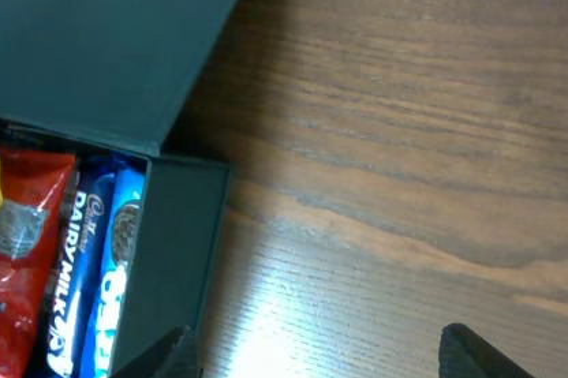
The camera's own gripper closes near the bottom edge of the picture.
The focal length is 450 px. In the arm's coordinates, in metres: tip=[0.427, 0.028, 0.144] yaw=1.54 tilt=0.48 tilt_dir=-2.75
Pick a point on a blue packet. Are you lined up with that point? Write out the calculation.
Blue packet: pixel (78, 266)
Where the gripper would land: (372, 260)
Gap right in the picture ≈ -0.159 m
Gap up in the picture ≈ -0.004 m
Picture right, in the arm's axes = (cos(yaw), sin(yaw)) = (cos(1.54), sin(1.54)) = (0.031, 1.000)
Picture up, in the arm's axes = (-sin(yaw), cos(yaw)) = (-1.000, 0.031)
Move = gap right * picture right + gap up * picture up = -0.159 * (0.031, 1.000) + (-0.004) * (-1.000, 0.031) = (-0.001, -0.159) m
New position = tip + move = (0.427, 0.028) + (-0.001, -0.159) = (0.426, -0.131) m
Length of the move = sqrt((-0.001)^2 + (-0.159)^2) = 0.159 m
Lined up (within 0.02 m)? 0.159 >= 0.02, so no
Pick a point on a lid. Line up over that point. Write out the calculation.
Lid: pixel (53, 41)
Where the gripper would land: (372, 260)
Gap right in the picture ≈ -0.151 m
Gap up in the picture ≈ 0.111 m
Picture right, in the arm's axes = (cos(yaw), sin(yaw)) = (cos(1.54), sin(1.54)) = (0.031, 1.000)
Picture up, in the arm's axes = (-sin(yaw), cos(yaw)) = (-1.000, 0.031)
Move = gap right * picture right + gap up * picture up = -0.151 * (0.031, 1.000) + 0.111 * (-1.000, 0.031) = (-0.116, -0.148) m
New position = tip + move = (0.427, 0.028) + (-0.116, -0.148) = (0.311, -0.120) m
Length of the move = sqrt((-0.116)^2 + (-0.148)^2) = 0.188 m
Already lined up (within 0.02 m)? 0.188 >= 0.02, so no
